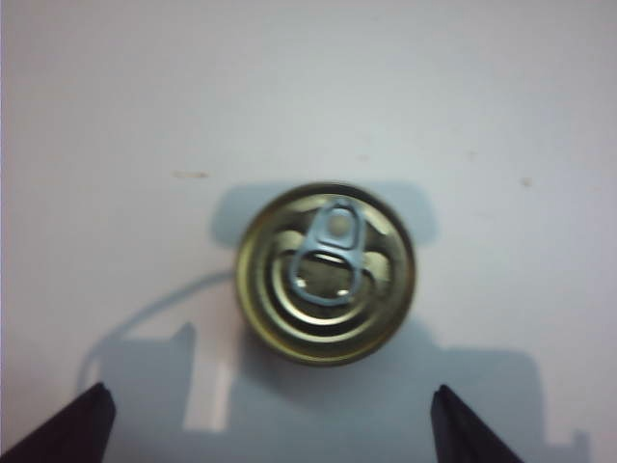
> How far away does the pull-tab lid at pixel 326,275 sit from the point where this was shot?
130 mm.
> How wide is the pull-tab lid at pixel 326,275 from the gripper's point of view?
53 mm.
